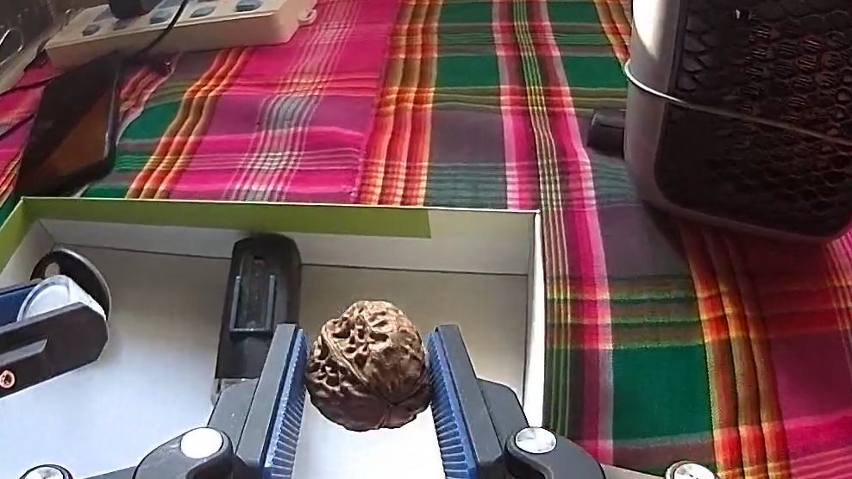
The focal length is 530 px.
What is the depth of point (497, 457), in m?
0.072
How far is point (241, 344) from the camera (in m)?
0.170
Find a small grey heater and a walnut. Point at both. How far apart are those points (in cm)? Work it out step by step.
Small grey heater: pixel (779, 16), depth: about 11.9 cm
Walnut: pixel (366, 370), depth: about 10.6 cm
Offset in the image plane: about 15.9 cm
Depth offset = 11.9 - 10.6 = 1.3 cm
Total distance = sqrt(offset in the image plane^2 + depth offset^2) = sqrt(15.9^2 + 1.3^2) = 16.0 cm
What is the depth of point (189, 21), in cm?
36.8
